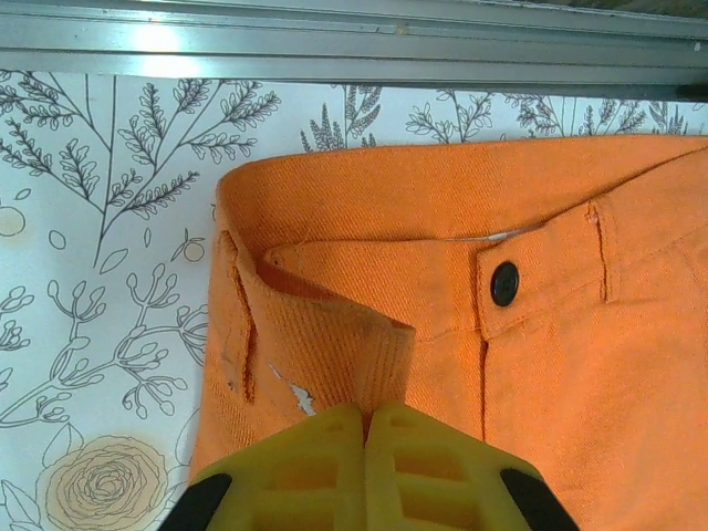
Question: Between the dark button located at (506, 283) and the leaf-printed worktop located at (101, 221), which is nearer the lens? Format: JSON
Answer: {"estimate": "leaf-printed worktop"}

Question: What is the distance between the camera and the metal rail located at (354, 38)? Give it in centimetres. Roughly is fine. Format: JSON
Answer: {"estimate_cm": 19}

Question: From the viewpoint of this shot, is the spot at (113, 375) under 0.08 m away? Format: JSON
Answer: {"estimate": false}

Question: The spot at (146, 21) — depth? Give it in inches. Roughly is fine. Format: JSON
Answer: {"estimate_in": 6}

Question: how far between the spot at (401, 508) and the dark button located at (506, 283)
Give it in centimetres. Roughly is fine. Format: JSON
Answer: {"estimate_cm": 15}

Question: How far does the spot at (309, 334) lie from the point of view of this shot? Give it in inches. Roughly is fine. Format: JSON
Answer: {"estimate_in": 4}

